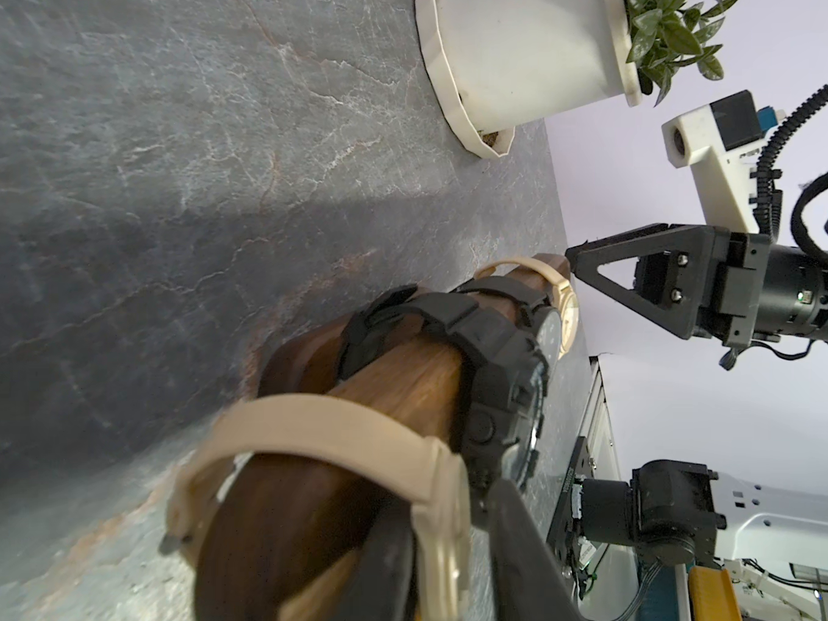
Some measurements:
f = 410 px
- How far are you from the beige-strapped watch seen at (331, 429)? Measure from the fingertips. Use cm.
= 3.4
